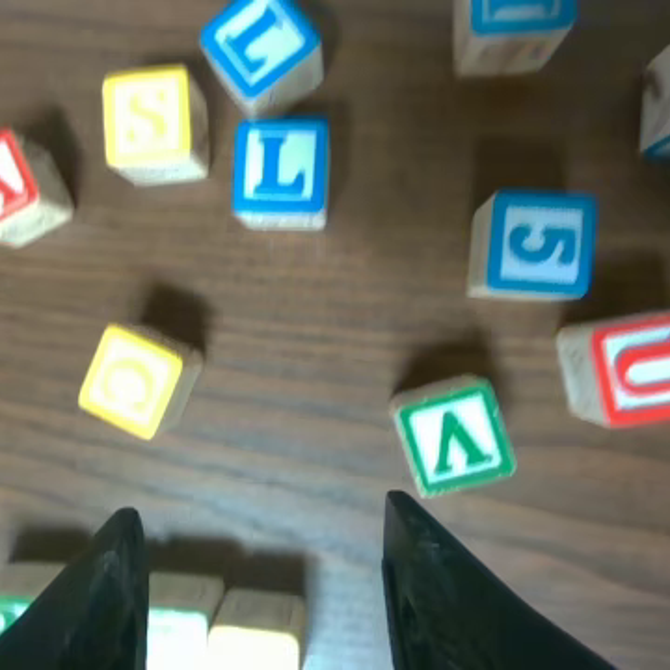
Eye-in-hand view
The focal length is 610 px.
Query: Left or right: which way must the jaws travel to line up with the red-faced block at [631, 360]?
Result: right
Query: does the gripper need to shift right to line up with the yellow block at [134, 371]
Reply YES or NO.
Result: NO
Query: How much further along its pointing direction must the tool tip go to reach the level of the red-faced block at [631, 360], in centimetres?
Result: 8.8 centimetres
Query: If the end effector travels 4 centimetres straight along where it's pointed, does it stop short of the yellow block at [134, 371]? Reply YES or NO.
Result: YES
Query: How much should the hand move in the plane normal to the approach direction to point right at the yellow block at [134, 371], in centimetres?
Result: left: 3.8 centimetres, down: 2.5 centimetres
